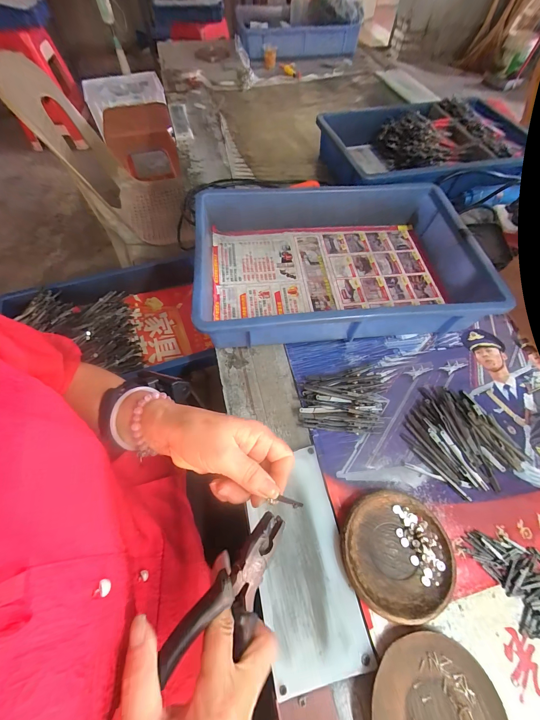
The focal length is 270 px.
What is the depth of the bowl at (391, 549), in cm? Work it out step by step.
Opposite edges: (398, 491), (399, 625)
True size ~ 14.1 cm
Size in pixels = sqrt((399 - 398)**2 + (625 - 491)**2) = 134 px
Distance = focal length * true size / size in pixels = 270 * 14.1 / 134 = 28.4 cm
